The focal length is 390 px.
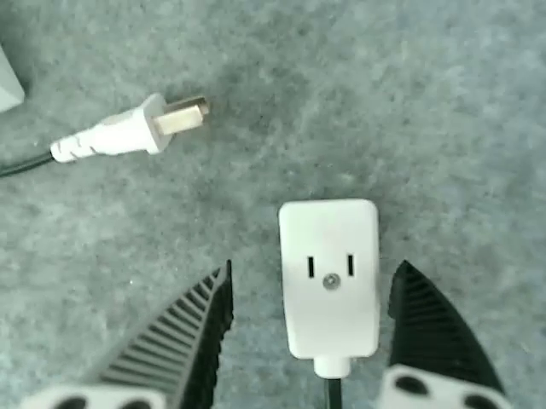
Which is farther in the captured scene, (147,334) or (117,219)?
(117,219)

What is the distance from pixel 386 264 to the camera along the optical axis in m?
0.145

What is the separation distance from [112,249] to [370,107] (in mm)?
107

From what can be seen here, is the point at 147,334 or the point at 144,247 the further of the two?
the point at 144,247

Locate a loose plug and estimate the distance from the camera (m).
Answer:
(129, 132), 0.123 m

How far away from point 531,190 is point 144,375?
139 millimetres

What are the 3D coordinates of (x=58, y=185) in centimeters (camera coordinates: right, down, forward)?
(-7.5, -0.6, 14.1)

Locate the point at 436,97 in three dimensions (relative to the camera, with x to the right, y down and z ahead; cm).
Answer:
(5.9, -3.6, 13.3)

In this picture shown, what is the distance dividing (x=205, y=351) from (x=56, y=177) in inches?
3.52

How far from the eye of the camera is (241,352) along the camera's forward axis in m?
0.153

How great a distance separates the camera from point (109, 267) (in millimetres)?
147

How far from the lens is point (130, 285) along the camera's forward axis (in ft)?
0.486

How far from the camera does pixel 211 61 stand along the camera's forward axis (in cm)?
13.2

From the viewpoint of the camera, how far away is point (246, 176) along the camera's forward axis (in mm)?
139

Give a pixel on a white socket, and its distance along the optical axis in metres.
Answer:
(328,290), 0.125 metres

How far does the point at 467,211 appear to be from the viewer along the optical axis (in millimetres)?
141

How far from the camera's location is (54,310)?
15.1 centimetres

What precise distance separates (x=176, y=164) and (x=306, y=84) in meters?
0.054

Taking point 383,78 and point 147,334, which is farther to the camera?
point 383,78
